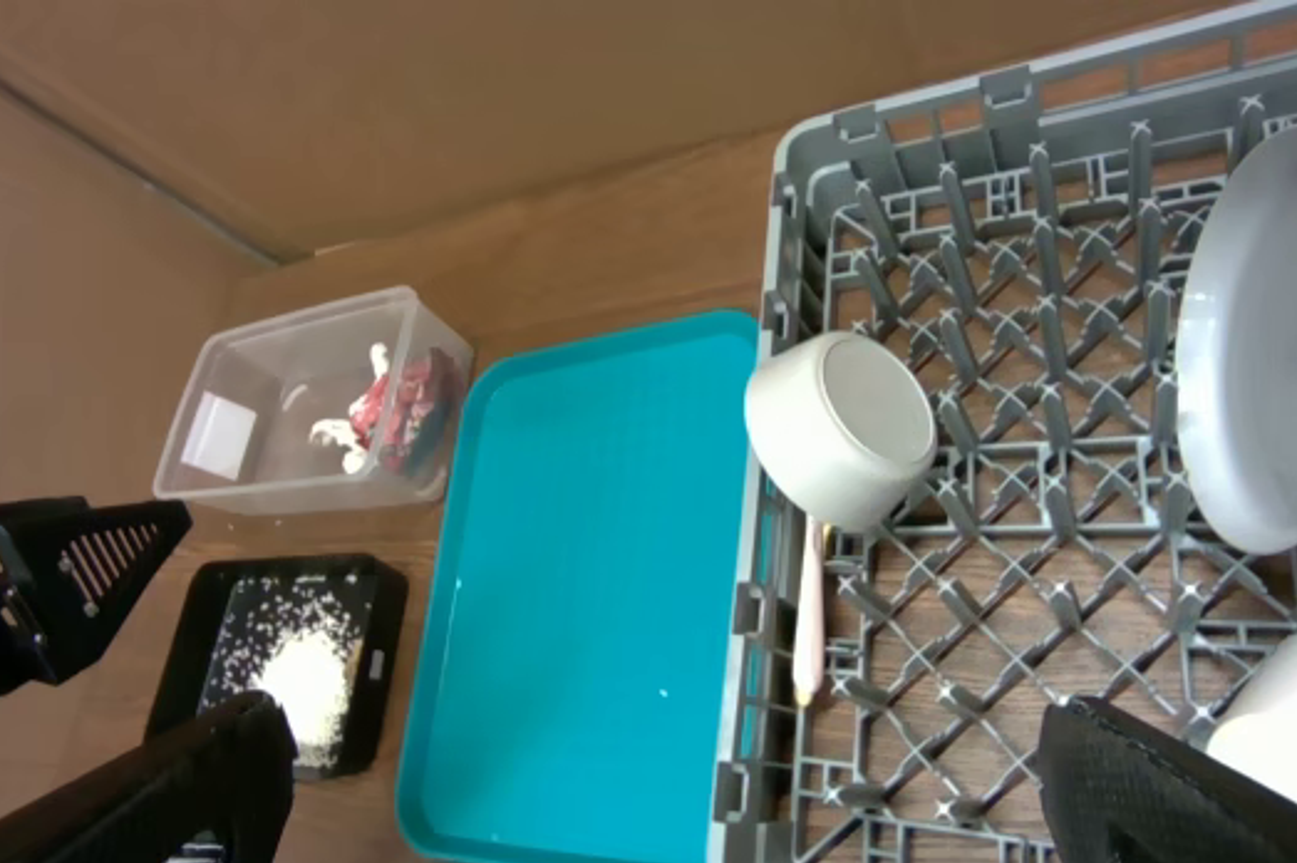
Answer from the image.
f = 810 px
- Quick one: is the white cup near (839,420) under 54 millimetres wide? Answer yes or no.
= no
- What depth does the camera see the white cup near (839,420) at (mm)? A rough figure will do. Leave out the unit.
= 429
